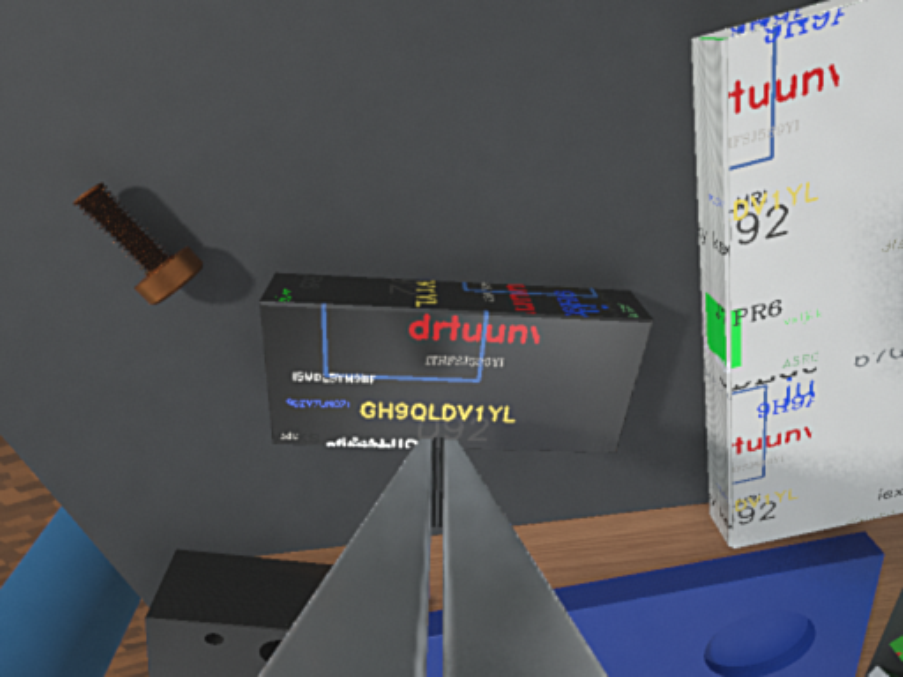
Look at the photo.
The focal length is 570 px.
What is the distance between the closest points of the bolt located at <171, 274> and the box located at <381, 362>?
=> about 1.9 cm
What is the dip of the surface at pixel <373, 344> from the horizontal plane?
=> about 0°
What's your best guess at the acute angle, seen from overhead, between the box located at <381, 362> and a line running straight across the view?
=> about 4°
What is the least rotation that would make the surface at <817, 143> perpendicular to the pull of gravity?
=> about 0°
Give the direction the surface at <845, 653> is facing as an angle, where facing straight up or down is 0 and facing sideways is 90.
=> about 0°
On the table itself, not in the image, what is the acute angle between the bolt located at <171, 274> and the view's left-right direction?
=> about 57°
